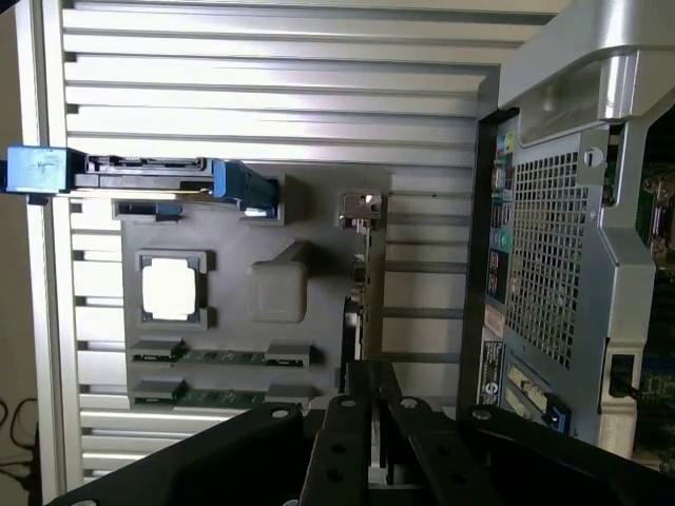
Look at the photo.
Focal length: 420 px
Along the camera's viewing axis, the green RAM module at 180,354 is 33.7 centimetres out.
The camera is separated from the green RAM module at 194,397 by 34.3 centimetres.
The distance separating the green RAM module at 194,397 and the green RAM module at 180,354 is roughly 3.9 centimetres.
